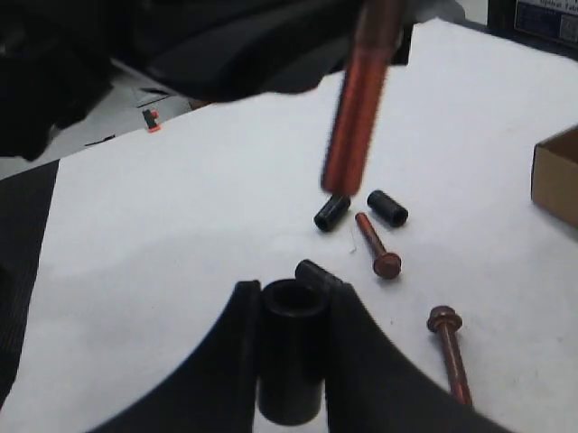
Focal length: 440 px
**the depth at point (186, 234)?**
40.6 centimeters

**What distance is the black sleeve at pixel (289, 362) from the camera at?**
10.5 centimeters

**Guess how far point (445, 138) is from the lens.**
43.9 centimeters

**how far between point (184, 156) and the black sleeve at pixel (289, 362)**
45.2 centimeters

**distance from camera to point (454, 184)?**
38.1 centimeters

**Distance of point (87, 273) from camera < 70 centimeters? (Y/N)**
Y

